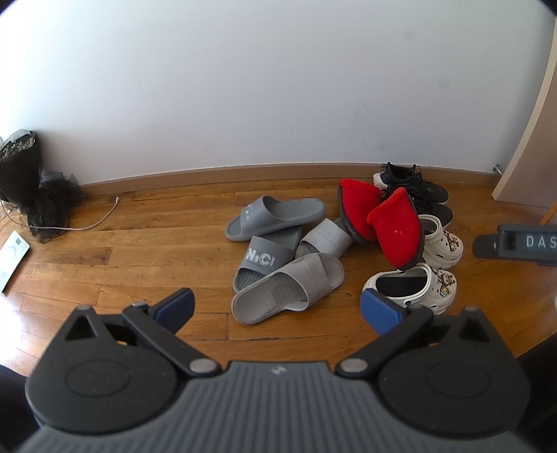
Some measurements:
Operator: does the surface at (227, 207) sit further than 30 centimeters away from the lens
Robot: yes
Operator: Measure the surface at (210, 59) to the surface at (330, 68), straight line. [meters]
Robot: roughly 0.33 meters
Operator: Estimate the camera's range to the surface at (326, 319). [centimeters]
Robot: roughly 51 centimeters
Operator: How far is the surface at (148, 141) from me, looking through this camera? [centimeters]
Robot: roughly 74 centimeters
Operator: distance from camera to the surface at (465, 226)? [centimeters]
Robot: roughly 67 centimeters
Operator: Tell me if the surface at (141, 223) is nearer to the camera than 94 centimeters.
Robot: yes
